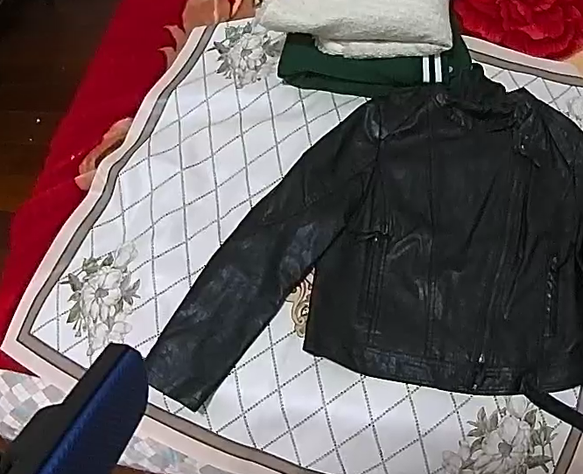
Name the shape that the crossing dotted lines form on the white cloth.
Diamonds
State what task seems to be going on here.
Folding clothes
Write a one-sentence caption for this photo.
A black jacket lies spread out on a white floral cloth beside a small stack of folded clothes.
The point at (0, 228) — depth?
143.3 centimeters.
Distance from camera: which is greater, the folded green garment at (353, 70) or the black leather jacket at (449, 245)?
It would be the folded green garment.
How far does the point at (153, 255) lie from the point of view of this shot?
It's roughly 80.6 centimeters from the lens.
